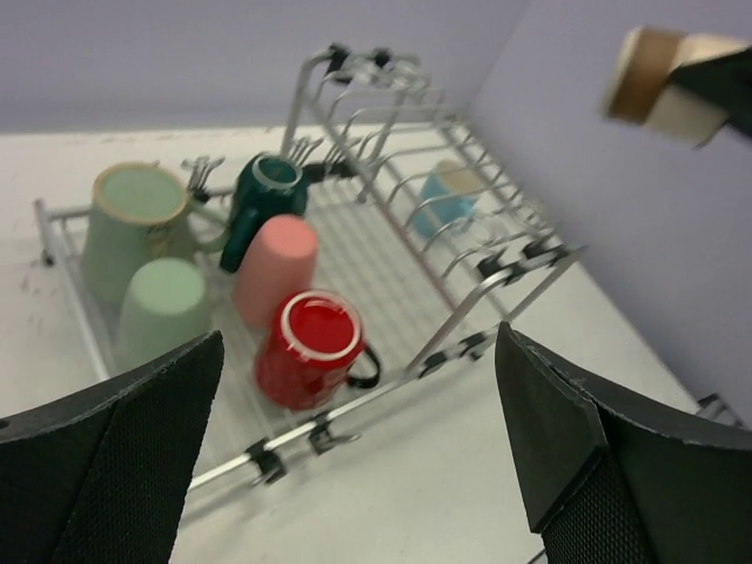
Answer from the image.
How wide do my fingers need to spread to hold the red mug near (x=311, y=347)? A rough figure will do.

0.10 meters

Which is the more faraway one, the pink cup near (x=277, y=264) or the light blue cup near (x=450, y=182)?

The light blue cup

The pink cup near (x=277, y=264) from the light blue cup near (x=450, y=182), distance? A rough figure will do.

0.34 meters

